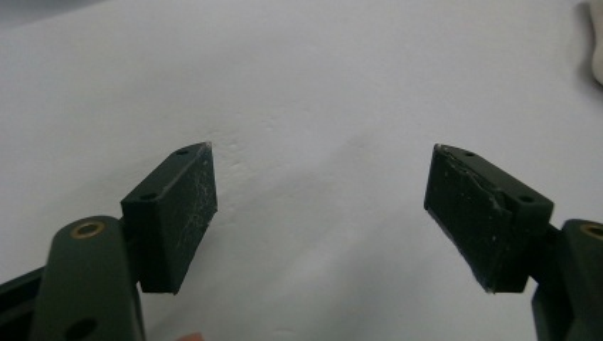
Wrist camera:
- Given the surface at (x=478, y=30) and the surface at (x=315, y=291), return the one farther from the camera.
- Depth comparison of the surface at (x=478, y=30) and the surface at (x=315, y=291): the farther is the surface at (x=478, y=30).
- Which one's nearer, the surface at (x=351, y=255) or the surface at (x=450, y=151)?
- Between the surface at (x=351, y=255) and the surface at (x=450, y=151), the one that comes first in depth is the surface at (x=450, y=151).
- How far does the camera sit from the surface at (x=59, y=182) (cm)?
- The range from the camera to the surface at (x=59, y=182) is 11.6 centimetres.
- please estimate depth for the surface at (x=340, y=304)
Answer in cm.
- The scene depth at the surface at (x=340, y=304) is 11.5 centimetres.
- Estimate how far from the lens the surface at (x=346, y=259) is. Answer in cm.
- By my estimate, the surface at (x=346, y=259) is 12.2 centimetres from the camera.
